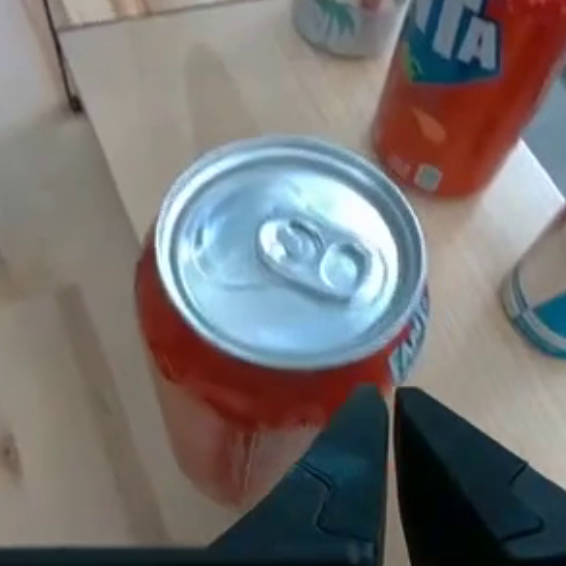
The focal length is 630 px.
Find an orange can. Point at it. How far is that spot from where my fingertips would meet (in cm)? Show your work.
Where the fingertips would meet: at (403, 416), depth: about 10.9 cm
Orange can: at (497, 20), depth: about 20.7 cm
Forward = object depth - fingertip depth = 20.7 - 10.9 = 9.8 cm
Right of the fingertips: about 4.1 cm
Down from the fingertips: about -11.4 cm
Distance = sqrt(forward^2 + right^2 + down^2) = sqrt(9.8^2 + 4.1^2 + (-11.4)^2) = 15.6 cm
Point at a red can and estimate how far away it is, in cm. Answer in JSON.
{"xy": [283, 259], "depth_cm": 11.9}
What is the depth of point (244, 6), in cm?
33.3
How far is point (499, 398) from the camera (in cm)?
25.4
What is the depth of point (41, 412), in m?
0.264
